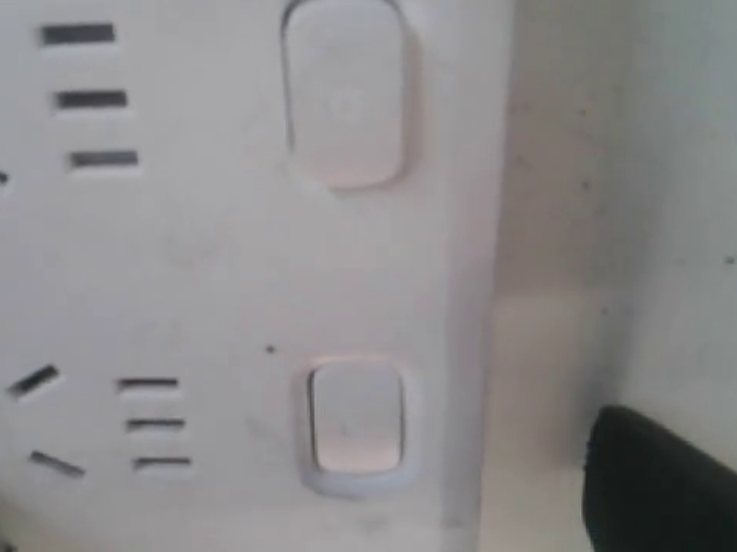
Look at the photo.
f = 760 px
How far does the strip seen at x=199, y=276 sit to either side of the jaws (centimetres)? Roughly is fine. left: 1 cm
